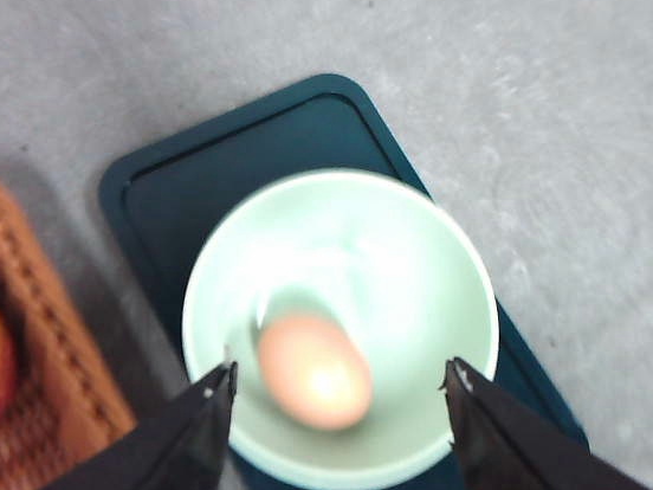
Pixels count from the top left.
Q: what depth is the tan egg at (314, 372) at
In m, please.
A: 0.254 m
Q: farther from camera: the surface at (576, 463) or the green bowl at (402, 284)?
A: The green bowl at (402, 284)
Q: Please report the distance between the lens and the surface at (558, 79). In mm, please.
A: 359 mm
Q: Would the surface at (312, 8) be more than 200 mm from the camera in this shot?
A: Yes
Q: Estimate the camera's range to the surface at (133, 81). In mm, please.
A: 322 mm
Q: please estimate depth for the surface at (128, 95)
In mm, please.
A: 319 mm
